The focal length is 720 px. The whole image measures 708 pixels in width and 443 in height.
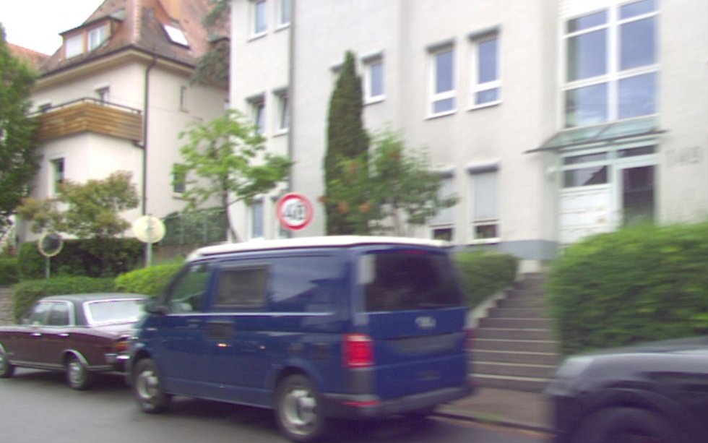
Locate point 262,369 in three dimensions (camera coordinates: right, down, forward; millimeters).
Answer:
(-905, 1464, 7483)

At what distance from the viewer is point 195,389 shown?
832 cm

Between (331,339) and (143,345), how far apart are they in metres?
3.48

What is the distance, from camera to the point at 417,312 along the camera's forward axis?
703cm

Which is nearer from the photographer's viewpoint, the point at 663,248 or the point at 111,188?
the point at 663,248

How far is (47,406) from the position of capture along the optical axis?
33.6ft

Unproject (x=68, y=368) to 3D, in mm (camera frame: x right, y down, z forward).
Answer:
(-4341, 2234, 11925)

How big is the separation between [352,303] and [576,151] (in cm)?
898

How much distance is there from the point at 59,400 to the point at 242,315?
446 cm

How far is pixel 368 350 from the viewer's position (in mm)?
6624

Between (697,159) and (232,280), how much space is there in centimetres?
808

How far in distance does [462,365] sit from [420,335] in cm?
70

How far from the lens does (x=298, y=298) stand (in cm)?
726

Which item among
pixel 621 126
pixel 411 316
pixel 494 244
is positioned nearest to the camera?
pixel 411 316

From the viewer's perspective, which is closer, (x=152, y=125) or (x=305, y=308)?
(x=305, y=308)

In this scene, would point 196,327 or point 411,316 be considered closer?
point 411,316

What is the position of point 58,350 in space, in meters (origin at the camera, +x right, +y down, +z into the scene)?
(-4.48, 1.96, 11.93)

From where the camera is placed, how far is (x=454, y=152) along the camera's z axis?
15.6 metres

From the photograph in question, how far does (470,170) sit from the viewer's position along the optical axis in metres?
15.1

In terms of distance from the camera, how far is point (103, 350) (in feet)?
36.0

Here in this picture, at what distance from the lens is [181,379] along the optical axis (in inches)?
342

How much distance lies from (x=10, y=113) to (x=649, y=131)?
22935 mm

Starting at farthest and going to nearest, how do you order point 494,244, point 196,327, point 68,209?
point 68,209 > point 494,244 > point 196,327
